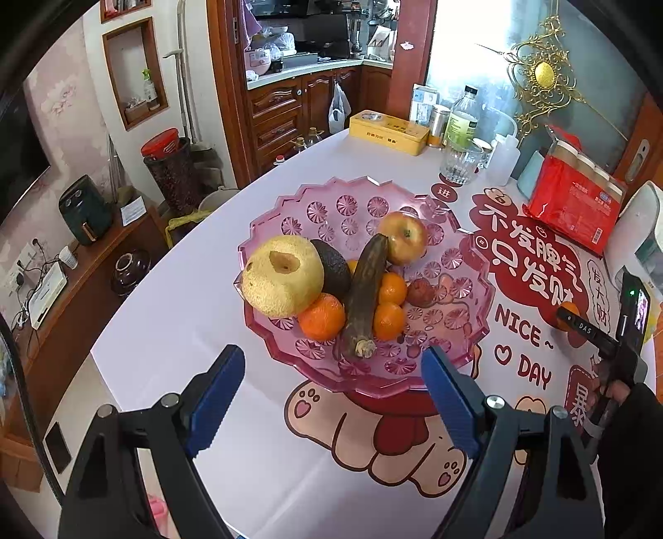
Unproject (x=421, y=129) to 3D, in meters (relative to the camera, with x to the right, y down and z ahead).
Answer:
(0.223, -0.369, 0.513)

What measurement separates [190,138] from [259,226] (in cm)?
125.0

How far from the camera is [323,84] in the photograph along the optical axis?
1351 millimetres

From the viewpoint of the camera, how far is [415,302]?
0.912 feet

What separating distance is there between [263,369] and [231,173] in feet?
4.204

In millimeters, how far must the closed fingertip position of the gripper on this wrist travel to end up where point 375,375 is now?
93

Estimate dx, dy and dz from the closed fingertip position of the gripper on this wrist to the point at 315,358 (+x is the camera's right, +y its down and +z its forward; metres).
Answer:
(-0.012, 0.032, 0.082)

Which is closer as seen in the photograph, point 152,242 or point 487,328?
point 487,328

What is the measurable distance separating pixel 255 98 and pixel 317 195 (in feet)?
3.706

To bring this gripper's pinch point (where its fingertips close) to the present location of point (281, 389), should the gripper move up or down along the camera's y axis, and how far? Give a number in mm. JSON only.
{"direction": "down", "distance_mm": 77}

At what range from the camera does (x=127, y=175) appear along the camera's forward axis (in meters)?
0.989

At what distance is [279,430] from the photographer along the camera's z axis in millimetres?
219

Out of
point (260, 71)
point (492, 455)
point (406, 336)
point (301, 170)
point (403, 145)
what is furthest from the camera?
point (260, 71)

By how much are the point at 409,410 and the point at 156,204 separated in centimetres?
152.6

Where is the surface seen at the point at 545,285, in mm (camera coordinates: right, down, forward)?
(376, 7, 329)

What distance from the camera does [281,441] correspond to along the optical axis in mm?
213

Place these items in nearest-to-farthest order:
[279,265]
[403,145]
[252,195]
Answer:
[279,265], [252,195], [403,145]

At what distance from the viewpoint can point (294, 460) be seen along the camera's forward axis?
20.3 cm

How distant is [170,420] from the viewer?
0.060m

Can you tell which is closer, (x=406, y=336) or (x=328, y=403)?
(x=328, y=403)

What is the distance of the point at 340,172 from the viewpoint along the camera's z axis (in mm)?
458

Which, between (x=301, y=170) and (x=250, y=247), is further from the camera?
(x=301, y=170)

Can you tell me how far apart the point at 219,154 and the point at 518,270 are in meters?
1.384

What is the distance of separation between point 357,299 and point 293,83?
1.498 metres

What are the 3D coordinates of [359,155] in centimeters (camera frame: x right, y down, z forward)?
(6.3, -27.0, 50.0)

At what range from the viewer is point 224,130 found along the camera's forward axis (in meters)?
1.004

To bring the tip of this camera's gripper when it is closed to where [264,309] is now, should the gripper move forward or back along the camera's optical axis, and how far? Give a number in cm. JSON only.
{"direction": "forward", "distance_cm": 6.6}
